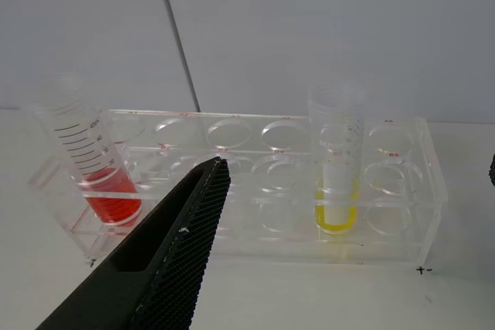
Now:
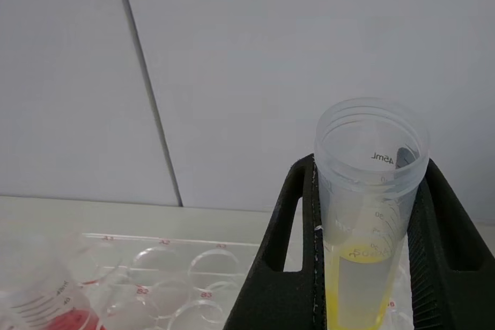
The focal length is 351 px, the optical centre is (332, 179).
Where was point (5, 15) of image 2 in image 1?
out of view
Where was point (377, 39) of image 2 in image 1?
out of view
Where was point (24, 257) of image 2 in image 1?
[60, 92]
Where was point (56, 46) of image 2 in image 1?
out of view
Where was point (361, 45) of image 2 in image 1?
out of view
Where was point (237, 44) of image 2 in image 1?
out of view
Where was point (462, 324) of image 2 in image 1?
on the gripper
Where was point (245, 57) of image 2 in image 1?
out of view
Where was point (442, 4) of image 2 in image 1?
out of view
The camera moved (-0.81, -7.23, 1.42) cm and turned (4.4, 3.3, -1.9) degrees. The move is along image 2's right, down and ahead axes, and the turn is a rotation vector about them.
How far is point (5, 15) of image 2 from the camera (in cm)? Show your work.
Same point in image 1: out of view, so can't triangulate
Depth: about 23.2 cm
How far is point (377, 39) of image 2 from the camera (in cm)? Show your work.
Same point in image 1: out of view, so can't triangulate
Depth: about 24.6 cm
